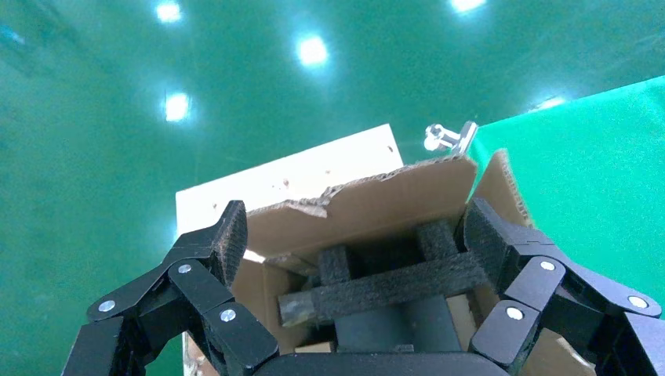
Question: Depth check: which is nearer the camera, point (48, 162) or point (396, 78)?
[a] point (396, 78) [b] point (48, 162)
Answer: [a] point (396, 78)

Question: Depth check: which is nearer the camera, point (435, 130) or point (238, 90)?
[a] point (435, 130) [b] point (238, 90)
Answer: [a] point (435, 130)

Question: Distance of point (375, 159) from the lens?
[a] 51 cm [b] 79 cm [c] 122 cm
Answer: [a] 51 cm

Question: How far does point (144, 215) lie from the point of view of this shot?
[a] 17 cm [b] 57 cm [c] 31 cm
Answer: [b] 57 cm

